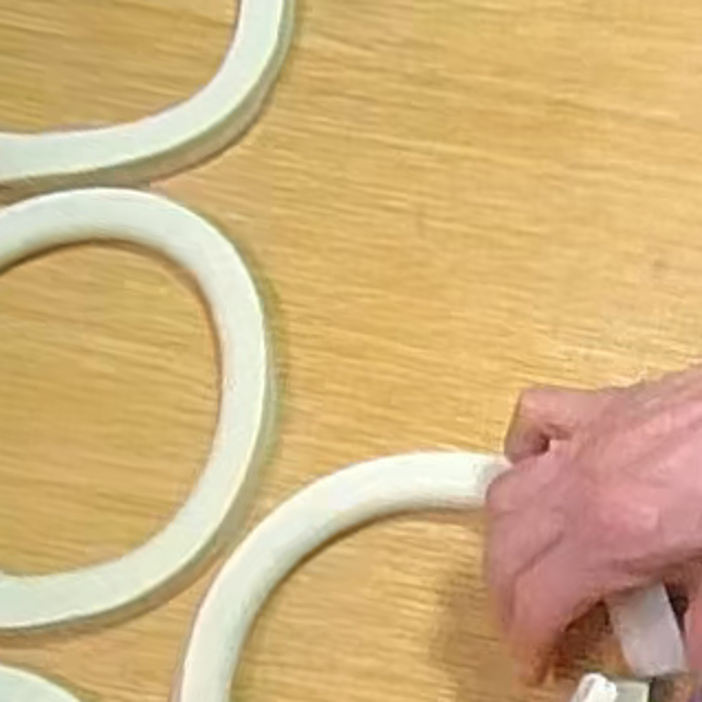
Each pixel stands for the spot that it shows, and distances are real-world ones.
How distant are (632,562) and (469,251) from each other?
184 mm

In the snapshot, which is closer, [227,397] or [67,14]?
[227,397]

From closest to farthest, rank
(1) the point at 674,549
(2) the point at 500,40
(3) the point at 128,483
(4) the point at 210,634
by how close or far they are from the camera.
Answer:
(1) the point at 674,549, (4) the point at 210,634, (3) the point at 128,483, (2) the point at 500,40

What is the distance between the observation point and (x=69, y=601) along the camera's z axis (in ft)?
1.540

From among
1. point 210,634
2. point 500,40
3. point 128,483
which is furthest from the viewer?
point 500,40

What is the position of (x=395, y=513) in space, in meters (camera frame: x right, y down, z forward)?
(0.016, 0.059, 0.466)

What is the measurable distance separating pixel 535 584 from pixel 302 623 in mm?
105

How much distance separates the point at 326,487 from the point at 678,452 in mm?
142

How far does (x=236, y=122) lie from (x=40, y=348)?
0.126 m

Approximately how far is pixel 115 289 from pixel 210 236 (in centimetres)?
4.3

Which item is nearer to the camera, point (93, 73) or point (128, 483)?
point (128, 483)

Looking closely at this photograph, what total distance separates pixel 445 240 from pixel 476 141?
0.160ft

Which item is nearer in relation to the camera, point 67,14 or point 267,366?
point 267,366

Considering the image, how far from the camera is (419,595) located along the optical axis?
18.07 inches

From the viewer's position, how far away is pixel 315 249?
52.6 cm

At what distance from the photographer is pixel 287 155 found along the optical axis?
1.798ft

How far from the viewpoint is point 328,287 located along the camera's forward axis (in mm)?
518

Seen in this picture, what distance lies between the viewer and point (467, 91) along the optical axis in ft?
1.806

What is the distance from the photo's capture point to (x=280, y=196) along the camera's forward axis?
539 millimetres

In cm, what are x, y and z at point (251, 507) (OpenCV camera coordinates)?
(-3.6, 5.8, 48.4)

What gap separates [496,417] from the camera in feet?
1.588

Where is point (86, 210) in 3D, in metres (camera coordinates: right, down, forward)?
(-0.106, -0.057, 0.533)

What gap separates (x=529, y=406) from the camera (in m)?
0.423
